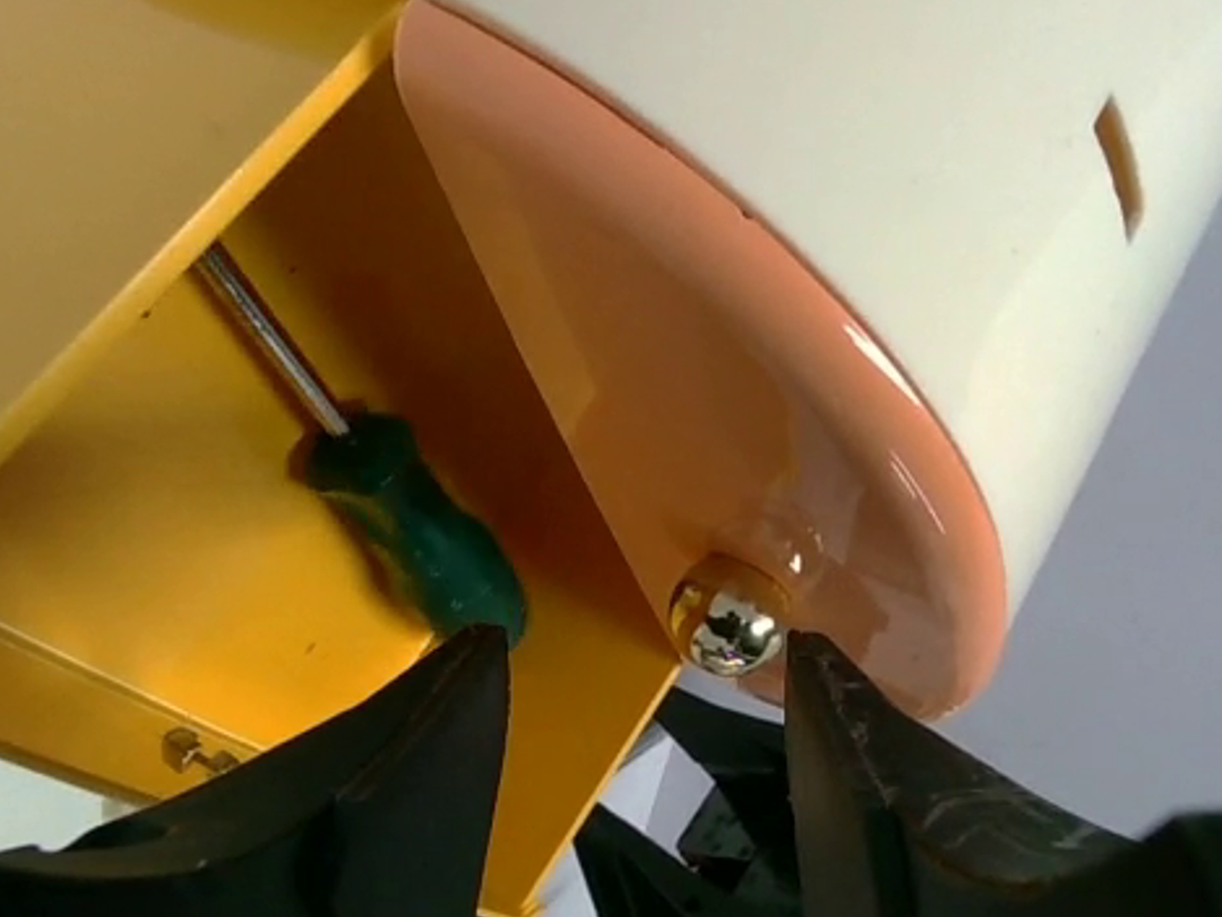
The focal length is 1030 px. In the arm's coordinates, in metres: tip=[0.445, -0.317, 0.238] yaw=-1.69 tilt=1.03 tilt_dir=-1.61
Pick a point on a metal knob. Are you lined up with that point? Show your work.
Metal knob: at (728, 621)
Spot straight below the gripper: (127, 391)
Offset right in the image ≈ 0.030 m
Offset up in the image ≈ -0.027 m
Image right, in the arm's axes = (cos(yaw), sin(yaw)) = (cos(-1.69), sin(-1.69)) = (-0.119, -0.993)
Image up, in the arm's axes = (-sin(yaw), cos(yaw)) = (0.993, -0.119)
Move = offset right × image right + offset up × image up = 0.030 × (-0.119, -0.993) + (-0.027) × (0.993, -0.119) = (-0.030, -0.027) m
New position = tip + move = (0.445, -0.317) + (-0.030, -0.027) = (0.415, -0.344) m
Length of the move = √((-0.030)² + (-0.027)²) = 0.040 m
Lined up (within 0.02 m)? 0.040 ≥ 0.02, so no
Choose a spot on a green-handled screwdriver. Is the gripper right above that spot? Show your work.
Green-handled screwdriver: at (444, 556)
Spot straight below the gripper: (127, 391)
Offset right in the image ≈ 0.038 m
Offset up in the image ≈ -0.063 m
Image right, in the arm's axes = (cos(yaw), sin(yaw)) = (cos(-1.69), sin(-1.69)) = (-0.119, -0.993)
Image up, in the arm's axes = (-sin(yaw), cos(yaw)) = (0.993, -0.119)
Move = offset right × image right + offset up × image up = 0.038 × (-0.119, -0.993) + (-0.063) × (0.993, -0.119) = (-0.067, -0.030) m
New position = tip + move = (0.445, -0.317) + (-0.067, -0.030) = (0.378, -0.347) m
Length of the move = √((-0.067)² + (-0.030)²) = 0.073 m
Lined up (within 0.02 m)? 0.073 ≥ 0.02, so no
